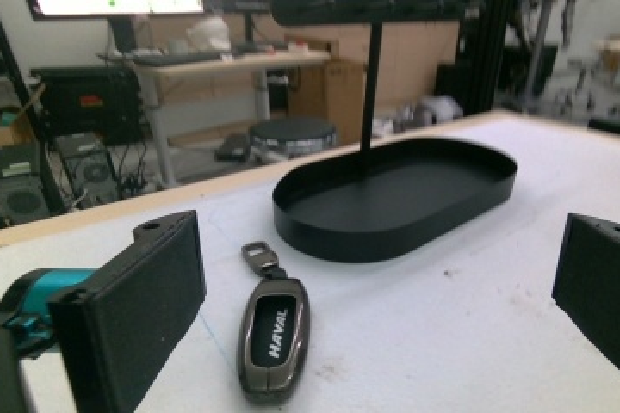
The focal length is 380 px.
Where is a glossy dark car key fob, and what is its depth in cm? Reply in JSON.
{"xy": [276, 320], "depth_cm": 22.6}
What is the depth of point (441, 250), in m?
0.322
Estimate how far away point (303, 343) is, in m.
0.213
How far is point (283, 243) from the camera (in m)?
0.330
